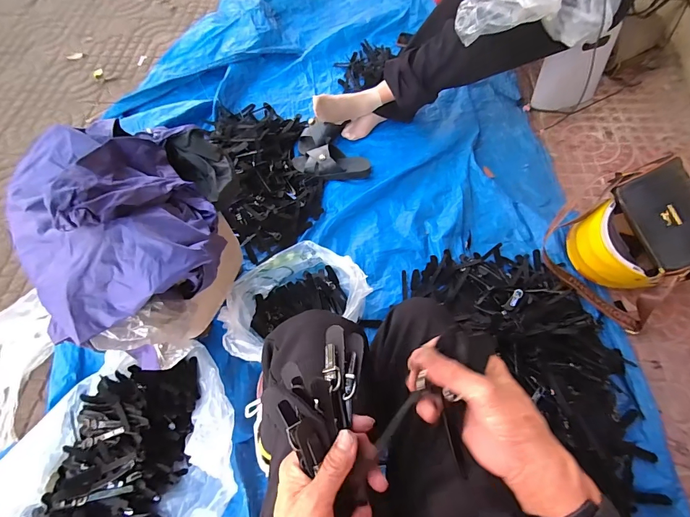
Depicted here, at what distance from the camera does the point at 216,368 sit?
781 mm

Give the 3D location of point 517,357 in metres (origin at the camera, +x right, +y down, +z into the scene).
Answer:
(0.332, 0.191, 0.699)

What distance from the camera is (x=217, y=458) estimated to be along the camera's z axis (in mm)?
659

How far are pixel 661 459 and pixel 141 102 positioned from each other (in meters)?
1.692

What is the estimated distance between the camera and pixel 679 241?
2.432 feet

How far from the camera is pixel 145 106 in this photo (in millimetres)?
1260

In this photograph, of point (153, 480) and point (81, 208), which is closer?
point (81, 208)

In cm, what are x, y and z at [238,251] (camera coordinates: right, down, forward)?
(-25.0, -1.7, 85.7)

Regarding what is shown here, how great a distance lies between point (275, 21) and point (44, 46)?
970mm

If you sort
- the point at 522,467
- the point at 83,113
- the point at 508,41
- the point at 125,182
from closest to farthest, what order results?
the point at 522,467
the point at 125,182
the point at 508,41
the point at 83,113

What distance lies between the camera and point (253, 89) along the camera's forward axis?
1.277 meters

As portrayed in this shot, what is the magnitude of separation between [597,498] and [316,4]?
5.784 ft

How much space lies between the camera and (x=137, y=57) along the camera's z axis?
1410 mm

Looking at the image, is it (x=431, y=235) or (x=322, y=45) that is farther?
(x=322, y=45)

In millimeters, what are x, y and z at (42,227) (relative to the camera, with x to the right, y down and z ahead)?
(-451, -47, 543)

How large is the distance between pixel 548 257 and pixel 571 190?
263mm

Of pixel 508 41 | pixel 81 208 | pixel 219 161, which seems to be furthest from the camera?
pixel 508 41

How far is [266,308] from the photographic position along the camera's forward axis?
83.8 centimetres

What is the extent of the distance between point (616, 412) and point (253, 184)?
0.989m

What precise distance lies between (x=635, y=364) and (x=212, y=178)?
97.0 cm

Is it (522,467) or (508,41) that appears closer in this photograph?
(522,467)

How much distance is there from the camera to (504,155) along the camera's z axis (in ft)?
3.590

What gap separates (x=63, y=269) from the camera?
525 millimetres
